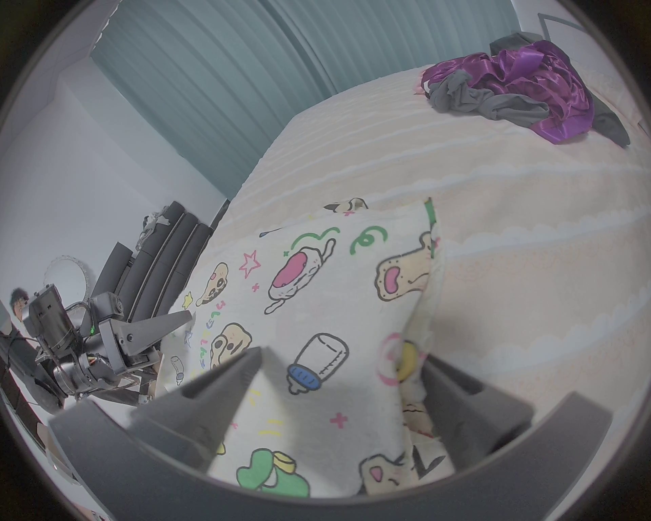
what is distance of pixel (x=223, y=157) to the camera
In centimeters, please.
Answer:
About 149.1 cm from the camera.
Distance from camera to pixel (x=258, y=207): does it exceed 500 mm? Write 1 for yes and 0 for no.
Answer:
0
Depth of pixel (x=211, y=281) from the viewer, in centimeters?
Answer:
It's 15.7 cm away.
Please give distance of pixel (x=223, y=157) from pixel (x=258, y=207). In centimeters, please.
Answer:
Looks like 177.5 cm.
